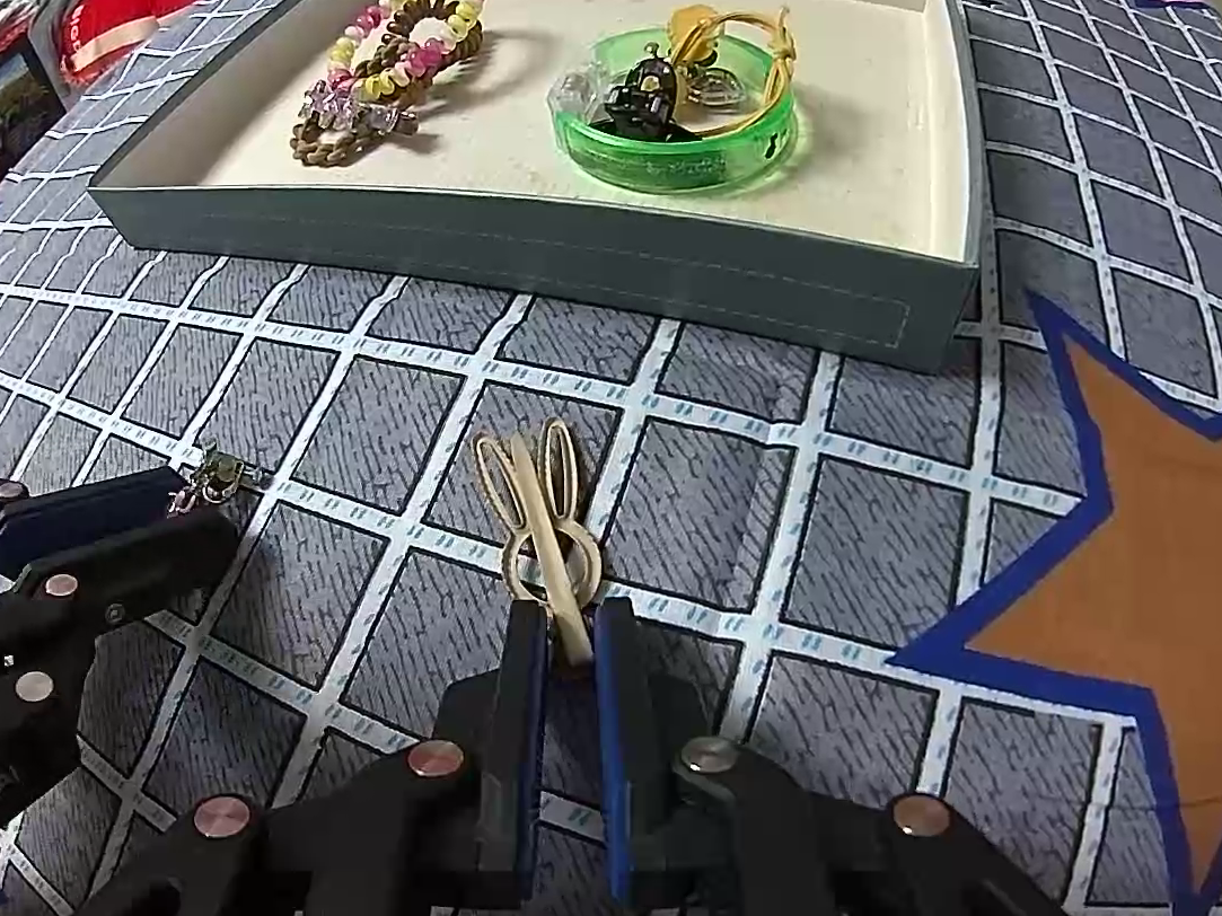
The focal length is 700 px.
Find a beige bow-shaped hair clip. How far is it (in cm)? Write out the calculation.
Location: (535, 501)
Edge pixels: (502, 557), (591, 535)
Size in pixels = √((591 - 502)² + (557 - 535)²) = 92 px
True size ≈ 1.9 cm
Distance = focal length × true size / size in pixels = 700 × 1.9 / 92 = 14.5 cm
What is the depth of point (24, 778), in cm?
7.4
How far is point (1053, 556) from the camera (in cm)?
11.6
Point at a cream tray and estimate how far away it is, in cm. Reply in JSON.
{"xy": [854, 247], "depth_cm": 12.0}
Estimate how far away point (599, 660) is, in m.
0.101
